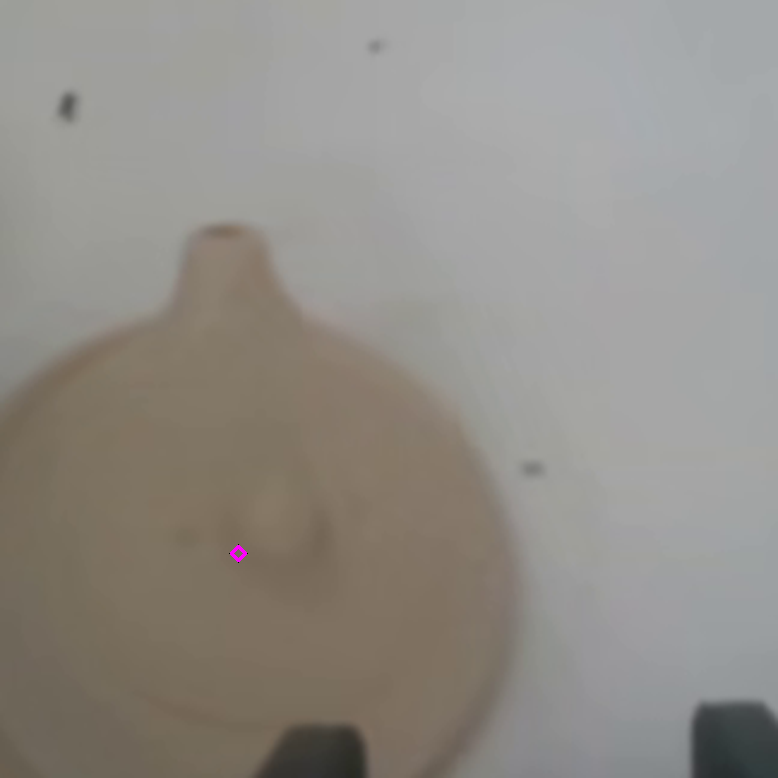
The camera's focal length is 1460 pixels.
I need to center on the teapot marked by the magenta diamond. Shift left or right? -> Left, as far as I can tell.
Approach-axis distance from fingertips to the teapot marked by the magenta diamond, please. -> About 0.15 m, forward only.
